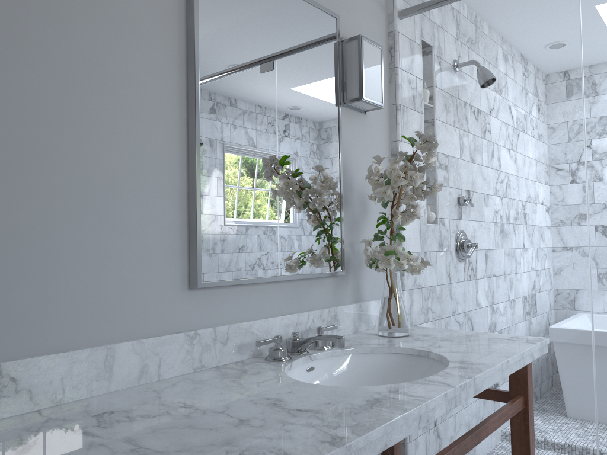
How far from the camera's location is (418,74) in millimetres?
5992

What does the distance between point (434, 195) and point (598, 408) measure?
374 centimetres

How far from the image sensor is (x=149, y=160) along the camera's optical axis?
134 centimetres

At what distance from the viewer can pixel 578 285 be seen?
18.2 feet

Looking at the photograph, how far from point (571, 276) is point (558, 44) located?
2.75 meters

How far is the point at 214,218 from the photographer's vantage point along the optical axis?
1.47m

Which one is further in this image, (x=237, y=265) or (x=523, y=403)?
(x=523, y=403)

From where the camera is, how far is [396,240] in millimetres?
2273

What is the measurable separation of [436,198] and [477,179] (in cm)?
55

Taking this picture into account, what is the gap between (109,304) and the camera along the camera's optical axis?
48.8 inches

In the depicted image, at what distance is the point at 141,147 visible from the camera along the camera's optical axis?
1.32m

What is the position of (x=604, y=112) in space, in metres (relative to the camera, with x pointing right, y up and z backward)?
(3.47, 1.33, -6.06)

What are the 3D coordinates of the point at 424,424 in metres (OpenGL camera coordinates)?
(0.25, -0.41, -1.09)

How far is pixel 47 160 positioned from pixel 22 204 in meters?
0.11

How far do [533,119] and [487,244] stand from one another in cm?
203

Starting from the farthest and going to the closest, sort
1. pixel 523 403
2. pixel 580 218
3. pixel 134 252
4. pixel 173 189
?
pixel 580 218 > pixel 523 403 > pixel 173 189 > pixel 134 252

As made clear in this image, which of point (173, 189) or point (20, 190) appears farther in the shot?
point (173, 189)

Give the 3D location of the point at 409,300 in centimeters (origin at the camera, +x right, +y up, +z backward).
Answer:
(99, -67, -488)

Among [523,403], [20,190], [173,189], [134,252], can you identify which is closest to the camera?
[20,190]

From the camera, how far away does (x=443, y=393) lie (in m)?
1.16

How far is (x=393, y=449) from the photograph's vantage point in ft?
6.65

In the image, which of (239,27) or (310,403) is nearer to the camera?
(310,403)

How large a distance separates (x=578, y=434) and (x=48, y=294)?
451 centimetres
